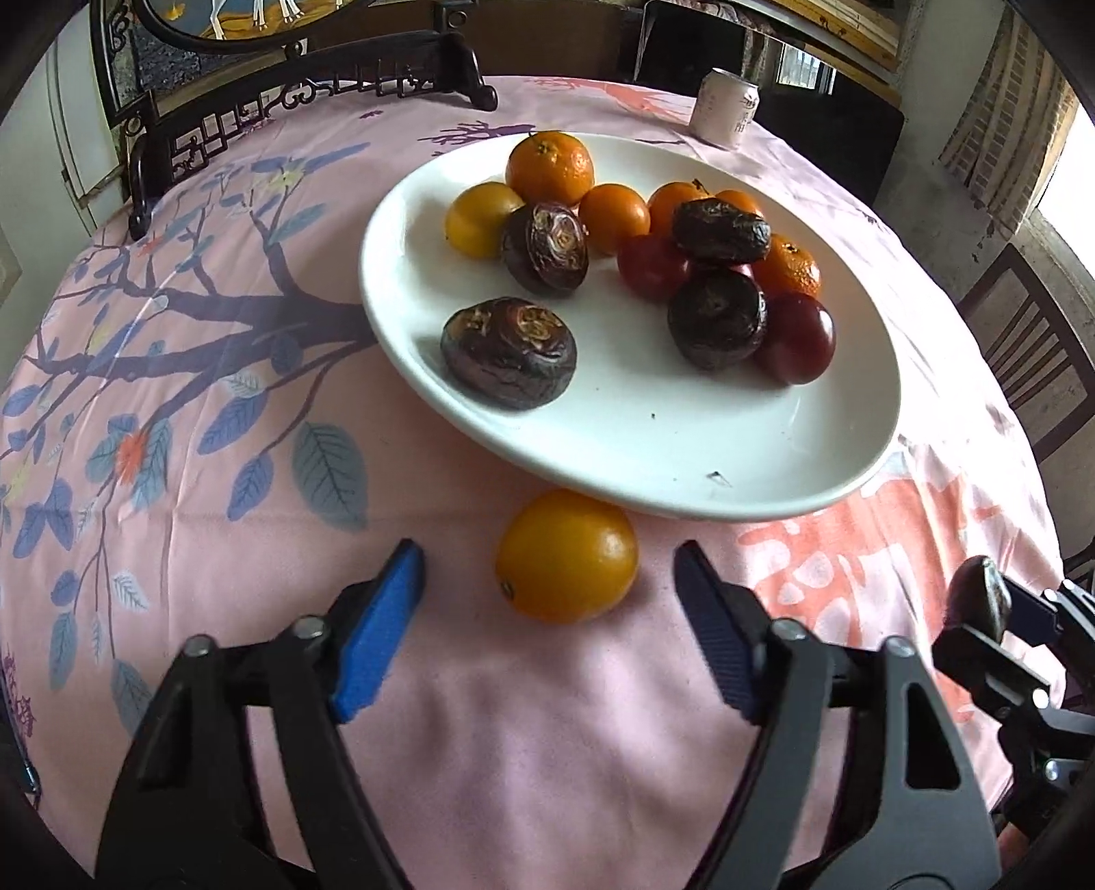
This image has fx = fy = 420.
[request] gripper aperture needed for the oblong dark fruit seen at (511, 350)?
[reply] 4.4 cm
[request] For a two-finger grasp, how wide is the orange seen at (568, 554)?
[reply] 3.4 cm
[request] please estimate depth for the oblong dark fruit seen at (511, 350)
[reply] 12.4 cm
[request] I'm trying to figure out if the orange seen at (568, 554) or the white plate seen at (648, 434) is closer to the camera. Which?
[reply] the orange
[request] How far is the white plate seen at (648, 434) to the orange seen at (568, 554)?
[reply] 6.3 cm
